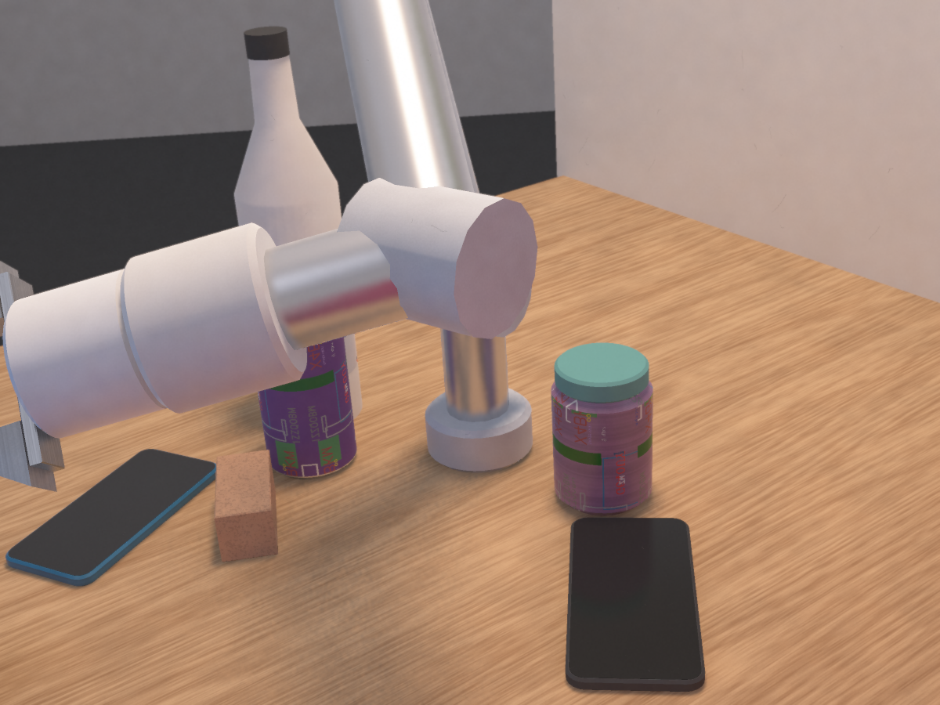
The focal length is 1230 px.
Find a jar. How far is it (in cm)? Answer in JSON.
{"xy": [602, 428], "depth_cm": 79.0}
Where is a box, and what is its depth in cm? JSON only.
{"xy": [245, 506], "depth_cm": 79.8}
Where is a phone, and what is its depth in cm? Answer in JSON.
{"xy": [112, 517], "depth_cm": 84.6}
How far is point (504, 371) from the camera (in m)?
0.878
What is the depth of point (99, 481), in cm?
90.5
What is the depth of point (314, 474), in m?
0.884
